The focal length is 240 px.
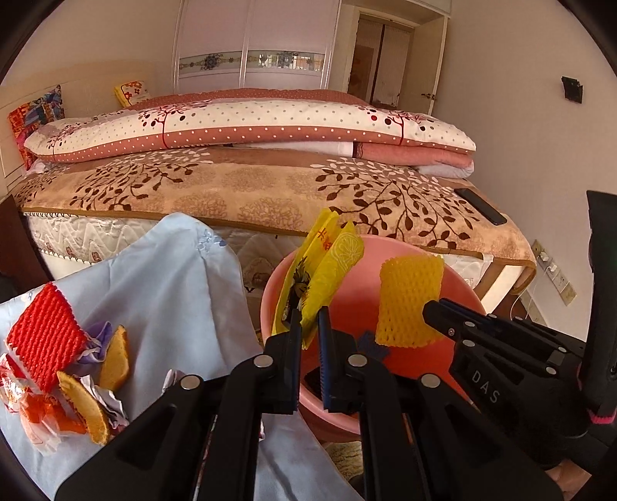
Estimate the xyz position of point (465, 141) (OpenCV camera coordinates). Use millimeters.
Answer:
(421, -305, 487)

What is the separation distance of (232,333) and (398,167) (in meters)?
0.577

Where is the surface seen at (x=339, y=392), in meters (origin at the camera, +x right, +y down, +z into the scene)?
(0.010, 0.046, 0.068)

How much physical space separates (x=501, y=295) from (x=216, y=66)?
9.630 feet

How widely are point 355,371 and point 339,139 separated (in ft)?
1.803

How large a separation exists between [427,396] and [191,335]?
0.190 meters

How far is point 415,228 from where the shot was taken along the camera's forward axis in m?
0.385

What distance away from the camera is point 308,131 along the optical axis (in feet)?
1.647

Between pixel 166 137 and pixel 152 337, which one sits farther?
pixel 166 137

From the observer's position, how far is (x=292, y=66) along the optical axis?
73.00 inches

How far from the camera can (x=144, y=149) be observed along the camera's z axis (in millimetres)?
507

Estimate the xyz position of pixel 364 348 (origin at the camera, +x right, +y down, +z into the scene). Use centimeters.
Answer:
(8.7, 15.0, 34.9)

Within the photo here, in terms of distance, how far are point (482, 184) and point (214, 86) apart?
274.1 cm

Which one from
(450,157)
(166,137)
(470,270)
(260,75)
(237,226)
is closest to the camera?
(237,226)

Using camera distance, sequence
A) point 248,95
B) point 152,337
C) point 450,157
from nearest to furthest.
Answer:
point 152,337, point 450,157, point 248,95

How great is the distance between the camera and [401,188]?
1.484 feet

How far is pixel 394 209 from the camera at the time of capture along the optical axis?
0.396 metres

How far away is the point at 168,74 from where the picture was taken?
1.682 metres

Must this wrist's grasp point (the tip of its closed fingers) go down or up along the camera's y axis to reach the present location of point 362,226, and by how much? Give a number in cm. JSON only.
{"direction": "up", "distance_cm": 8.0}

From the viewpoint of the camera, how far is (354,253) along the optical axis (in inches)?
5.93

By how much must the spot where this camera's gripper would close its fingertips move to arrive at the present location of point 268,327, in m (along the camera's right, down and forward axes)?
(-0.030, 0.020, 0.037)

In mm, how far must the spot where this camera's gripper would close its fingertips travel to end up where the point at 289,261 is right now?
102

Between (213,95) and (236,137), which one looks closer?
(236,137)

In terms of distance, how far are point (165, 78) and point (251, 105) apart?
7.789 ft

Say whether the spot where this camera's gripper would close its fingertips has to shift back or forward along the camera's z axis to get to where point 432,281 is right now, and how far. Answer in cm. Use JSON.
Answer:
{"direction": "forward", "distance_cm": 4.2}

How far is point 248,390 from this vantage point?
0.063 m
